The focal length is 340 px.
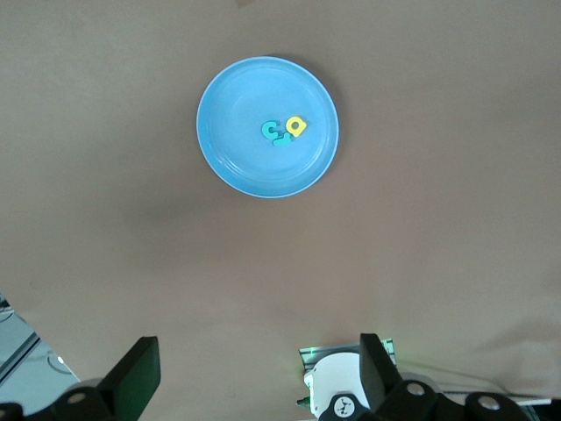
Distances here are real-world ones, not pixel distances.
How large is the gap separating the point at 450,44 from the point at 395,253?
1.045 ft

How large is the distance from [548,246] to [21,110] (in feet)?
2.778

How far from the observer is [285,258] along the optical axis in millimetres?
598

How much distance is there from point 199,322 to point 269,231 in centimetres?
27.1

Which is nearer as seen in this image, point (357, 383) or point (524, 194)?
point (524, 194)

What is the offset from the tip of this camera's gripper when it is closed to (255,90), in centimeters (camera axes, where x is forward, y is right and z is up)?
(29.5, -2.7, 22.9)

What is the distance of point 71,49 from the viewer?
457 millimetres

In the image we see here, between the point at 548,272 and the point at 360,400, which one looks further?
the point at 360,400

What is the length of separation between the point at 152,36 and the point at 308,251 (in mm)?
393

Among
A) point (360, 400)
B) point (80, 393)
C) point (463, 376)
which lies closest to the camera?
point (80, 393)

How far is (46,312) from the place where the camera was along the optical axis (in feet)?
2.364

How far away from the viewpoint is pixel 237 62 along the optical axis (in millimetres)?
426

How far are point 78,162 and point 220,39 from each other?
0.997 feet

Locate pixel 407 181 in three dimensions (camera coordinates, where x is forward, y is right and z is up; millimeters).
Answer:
(509, 186, 50)

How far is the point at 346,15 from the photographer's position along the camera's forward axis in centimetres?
41.2

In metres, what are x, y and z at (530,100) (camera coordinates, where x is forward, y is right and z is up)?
(0.442, 0.325, 0.149)

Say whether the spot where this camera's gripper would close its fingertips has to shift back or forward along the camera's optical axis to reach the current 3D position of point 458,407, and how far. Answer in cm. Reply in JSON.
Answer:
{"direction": "back", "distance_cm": 6.1}

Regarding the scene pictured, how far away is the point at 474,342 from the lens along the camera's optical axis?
65.7 cm

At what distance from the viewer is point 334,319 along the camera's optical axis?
0.658 meters

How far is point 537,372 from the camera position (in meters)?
0.684

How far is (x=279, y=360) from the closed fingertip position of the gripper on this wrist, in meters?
0.623

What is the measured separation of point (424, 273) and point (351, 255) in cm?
13.2

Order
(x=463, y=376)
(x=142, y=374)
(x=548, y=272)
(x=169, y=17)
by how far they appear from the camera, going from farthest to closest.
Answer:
(x=463, y=376) → (x=548, y=272) → (x=169, y=17) → (x=142, y=374)

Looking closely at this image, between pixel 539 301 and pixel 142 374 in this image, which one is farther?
pixel 539 301

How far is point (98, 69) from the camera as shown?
0.467 metres

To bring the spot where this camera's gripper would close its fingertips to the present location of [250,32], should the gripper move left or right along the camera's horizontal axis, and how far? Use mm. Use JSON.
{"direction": "left", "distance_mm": 32}

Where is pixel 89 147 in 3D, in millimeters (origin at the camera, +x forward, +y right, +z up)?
(526, -302, 104)
